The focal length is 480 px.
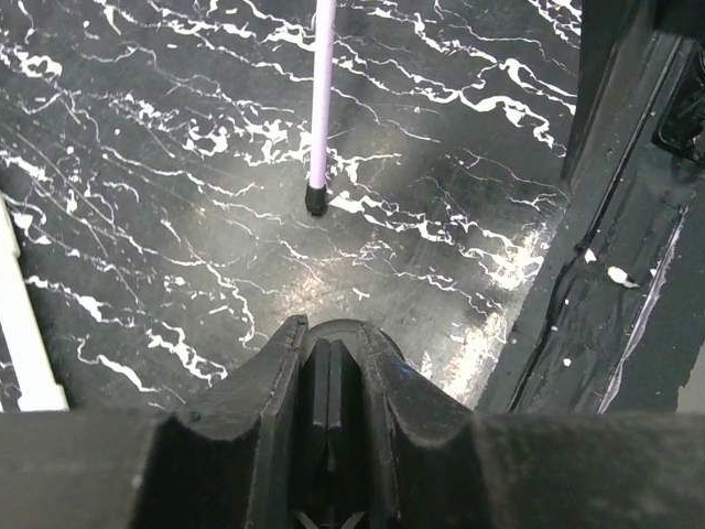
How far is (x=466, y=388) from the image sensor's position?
409mm

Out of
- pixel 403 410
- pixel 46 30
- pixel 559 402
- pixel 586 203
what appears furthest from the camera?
pixel 46 30

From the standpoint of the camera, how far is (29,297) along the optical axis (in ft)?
1.393

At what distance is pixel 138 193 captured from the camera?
0.442 metres

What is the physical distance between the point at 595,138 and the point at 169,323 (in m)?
0.358

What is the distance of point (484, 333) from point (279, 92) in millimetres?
296

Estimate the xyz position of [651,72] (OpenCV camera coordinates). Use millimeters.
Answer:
(286, -184, 461)

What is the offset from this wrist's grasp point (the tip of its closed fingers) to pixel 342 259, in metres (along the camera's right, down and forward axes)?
(-0.003, -0.024, 0.280)

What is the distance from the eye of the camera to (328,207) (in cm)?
43.8

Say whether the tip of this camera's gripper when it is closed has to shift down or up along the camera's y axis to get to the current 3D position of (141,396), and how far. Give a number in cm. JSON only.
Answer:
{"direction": "down", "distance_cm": 9.6}

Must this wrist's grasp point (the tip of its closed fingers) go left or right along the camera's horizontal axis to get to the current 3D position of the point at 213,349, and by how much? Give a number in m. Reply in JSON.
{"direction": "left", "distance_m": 0.116}

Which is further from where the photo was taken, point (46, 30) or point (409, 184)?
point (46, 30)

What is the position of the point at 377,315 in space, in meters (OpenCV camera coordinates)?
(0.021, 0.045, 0.420)

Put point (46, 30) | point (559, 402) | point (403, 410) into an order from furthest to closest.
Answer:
point (46, 30) > point (559, 402) > point (403, 410)

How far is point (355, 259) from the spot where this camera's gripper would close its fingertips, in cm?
28.1

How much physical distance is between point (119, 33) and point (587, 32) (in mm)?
457

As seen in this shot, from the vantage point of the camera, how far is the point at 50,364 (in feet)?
1.356

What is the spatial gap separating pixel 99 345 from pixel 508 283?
368 millimetres

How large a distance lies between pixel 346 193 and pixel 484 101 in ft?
0.520

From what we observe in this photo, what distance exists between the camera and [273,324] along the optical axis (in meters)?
0.419

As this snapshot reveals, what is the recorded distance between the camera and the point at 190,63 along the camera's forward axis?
1.529ft

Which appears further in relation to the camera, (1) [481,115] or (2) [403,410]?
(1) [481,115]

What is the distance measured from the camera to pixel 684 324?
0.416 m

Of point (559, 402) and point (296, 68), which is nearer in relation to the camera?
point (559, 402)

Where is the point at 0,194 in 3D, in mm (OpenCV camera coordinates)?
(-331, -66, 433)

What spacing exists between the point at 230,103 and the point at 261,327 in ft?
0.718

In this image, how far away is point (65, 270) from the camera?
16.90 inches
